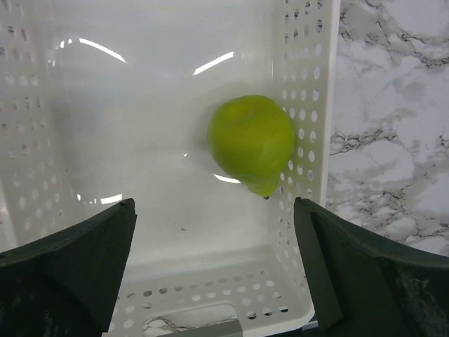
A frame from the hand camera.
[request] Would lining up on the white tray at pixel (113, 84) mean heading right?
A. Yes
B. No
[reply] B
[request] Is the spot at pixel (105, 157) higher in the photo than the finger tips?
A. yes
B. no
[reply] A
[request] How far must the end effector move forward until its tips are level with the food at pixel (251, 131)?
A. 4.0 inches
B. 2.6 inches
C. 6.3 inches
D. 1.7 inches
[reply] B
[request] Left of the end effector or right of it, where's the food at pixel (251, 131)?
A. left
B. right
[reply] B
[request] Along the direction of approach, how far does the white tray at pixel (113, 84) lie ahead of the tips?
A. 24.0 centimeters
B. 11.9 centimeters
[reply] B
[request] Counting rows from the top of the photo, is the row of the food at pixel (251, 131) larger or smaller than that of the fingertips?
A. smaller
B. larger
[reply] A
